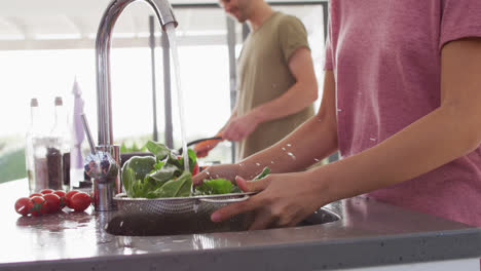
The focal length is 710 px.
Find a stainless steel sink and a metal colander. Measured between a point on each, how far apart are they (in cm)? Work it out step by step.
Stainless steel sink: at (186, 227), depth ≈ 134.8 cm
Metal colander: at (176, 215), depth ≈ 129.0 cm
Offset in the image plane ≈ 3.3 cm
Depth offset = 134.8 - 129.0 = 5.8 cm
Total distance = sqrt(offset in the image plane^2 + depth offset^2) = sqrt(3.3^2 + 5.8^2) = 6.7 cm
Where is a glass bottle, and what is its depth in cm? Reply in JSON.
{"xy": [30, 143], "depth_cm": 188.0}
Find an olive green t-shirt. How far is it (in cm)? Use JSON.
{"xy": [269, 78], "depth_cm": 257.6}
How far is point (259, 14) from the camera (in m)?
2.645
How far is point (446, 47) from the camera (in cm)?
128.8
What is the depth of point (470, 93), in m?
1.238
